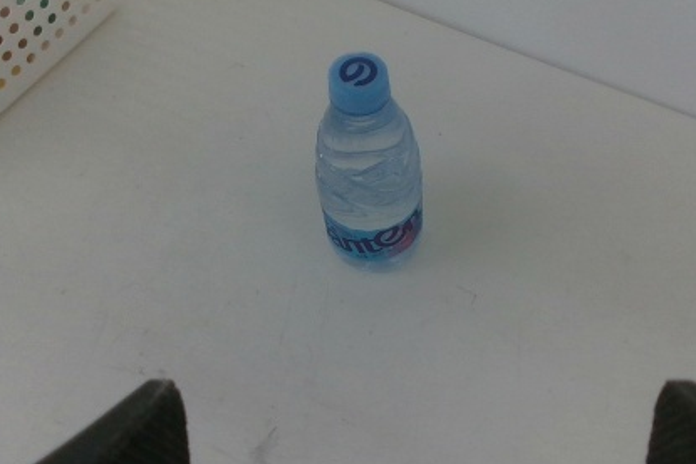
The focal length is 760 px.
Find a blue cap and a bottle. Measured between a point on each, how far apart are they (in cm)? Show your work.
Blue cap: at (359, 84), depth ≈ 37.2 cm
Bottle: at (366, 143), depth ≈ 39.9 cm
Difference across the image ≈ 2.6 cm
Depth difference = 39.9 − 37.2 = 2.7 cm
Total distance = √(difference across the image² + depth difference²) = √(2.6² + 2.7²) = 3.7 cm
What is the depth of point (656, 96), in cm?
59.4
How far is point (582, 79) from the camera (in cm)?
60.7
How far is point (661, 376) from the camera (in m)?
0.47
